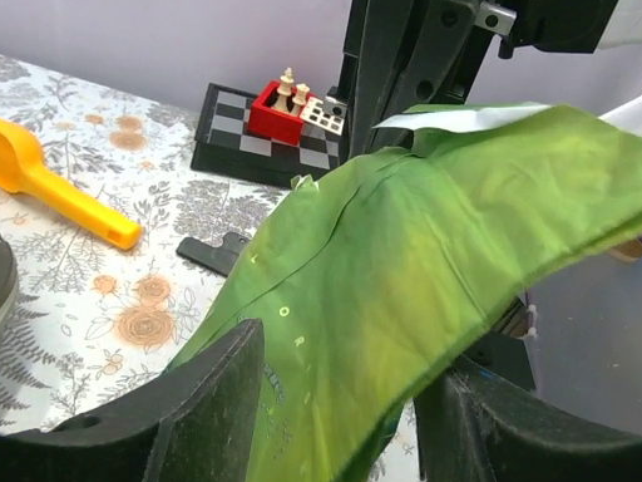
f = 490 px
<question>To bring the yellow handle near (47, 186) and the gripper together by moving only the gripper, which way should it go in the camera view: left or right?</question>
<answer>Left.</answer>
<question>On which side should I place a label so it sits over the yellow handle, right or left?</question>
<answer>Left.</answer>
